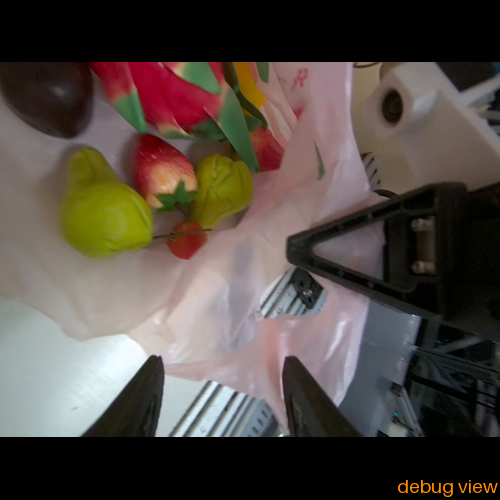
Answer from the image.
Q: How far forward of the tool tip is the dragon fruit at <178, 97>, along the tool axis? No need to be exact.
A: Approximately 12 centimeters.
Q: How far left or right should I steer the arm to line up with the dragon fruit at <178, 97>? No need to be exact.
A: 3 centimeters to the left or so.
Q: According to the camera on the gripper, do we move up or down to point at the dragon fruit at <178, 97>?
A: Camera frame says up.
